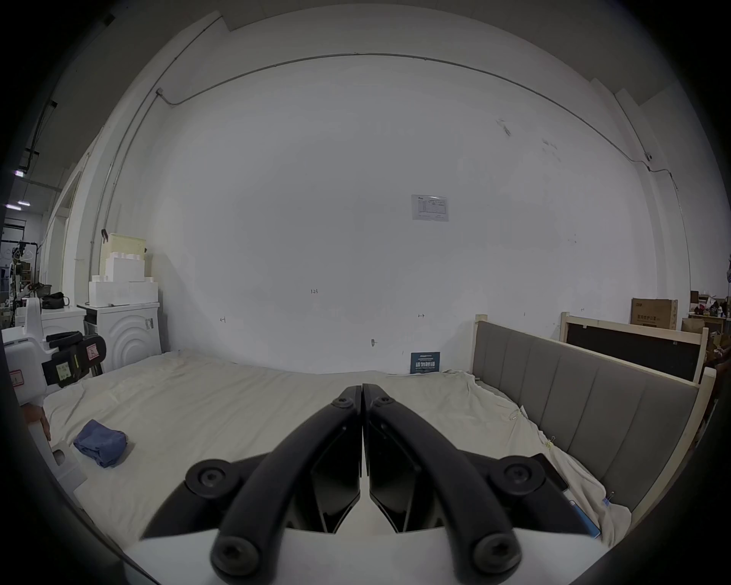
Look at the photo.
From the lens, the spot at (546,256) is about 46 in away.
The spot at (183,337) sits 48 in from the camera.
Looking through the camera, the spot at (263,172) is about 47 in away.
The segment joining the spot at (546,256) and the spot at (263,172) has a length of 80 in.
